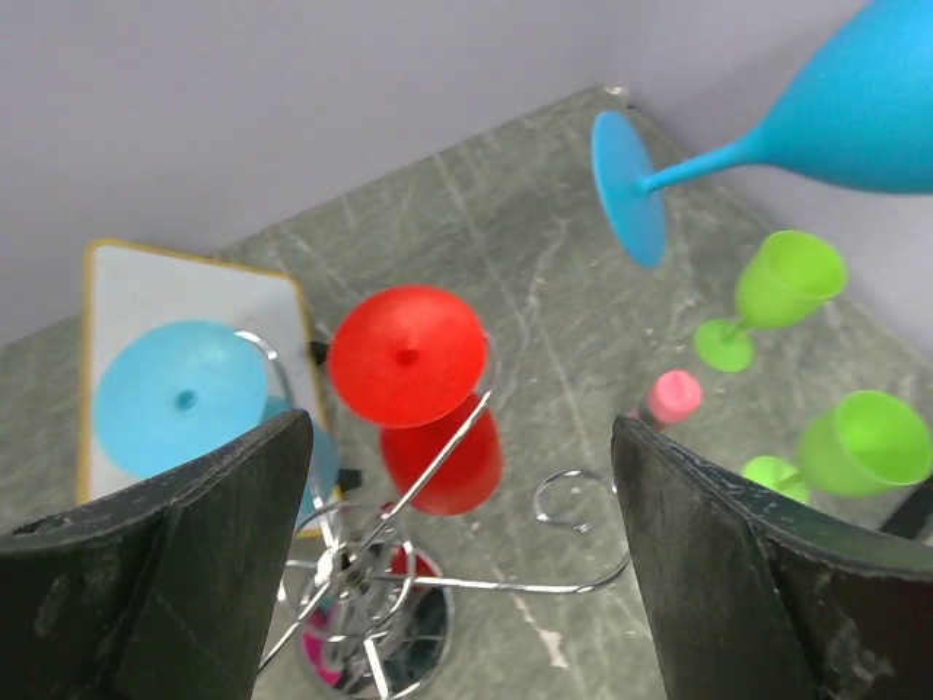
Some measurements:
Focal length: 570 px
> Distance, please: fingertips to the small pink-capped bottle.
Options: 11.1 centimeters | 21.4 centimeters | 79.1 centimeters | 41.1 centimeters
41.1 centimeters
